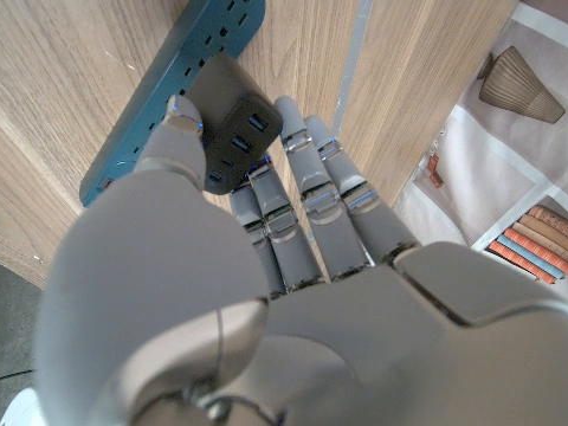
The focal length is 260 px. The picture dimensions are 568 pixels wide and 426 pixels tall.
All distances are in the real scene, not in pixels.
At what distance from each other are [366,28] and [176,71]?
22.1cm

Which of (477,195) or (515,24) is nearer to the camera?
(515,24)

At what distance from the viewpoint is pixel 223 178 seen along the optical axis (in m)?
0.134

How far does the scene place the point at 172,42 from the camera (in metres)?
0.213

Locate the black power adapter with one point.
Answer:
(234, 124)

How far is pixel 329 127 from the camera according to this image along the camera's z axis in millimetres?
396

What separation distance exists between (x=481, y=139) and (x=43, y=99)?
618 millimetres

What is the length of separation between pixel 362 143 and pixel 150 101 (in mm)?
346

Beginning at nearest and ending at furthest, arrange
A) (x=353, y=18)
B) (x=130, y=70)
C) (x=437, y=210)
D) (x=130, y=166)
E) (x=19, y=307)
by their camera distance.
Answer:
(x=130, y=70) < (x=130, y=166) < (x=353, y=18) < (x=437, y=210) < (x=19, y=307)

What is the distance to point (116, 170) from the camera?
24.8 cm

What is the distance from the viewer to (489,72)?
448mm

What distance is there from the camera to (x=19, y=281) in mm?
872

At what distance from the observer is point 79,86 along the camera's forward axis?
0.719 ft

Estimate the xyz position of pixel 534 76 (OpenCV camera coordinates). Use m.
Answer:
(0.356, -0.179, 0.398)

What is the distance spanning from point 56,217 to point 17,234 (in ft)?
0.150

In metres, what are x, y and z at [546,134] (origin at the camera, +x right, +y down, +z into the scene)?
(0.382, -0.105, 0.407)

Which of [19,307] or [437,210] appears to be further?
[19,307]

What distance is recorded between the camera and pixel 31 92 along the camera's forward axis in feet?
0.677
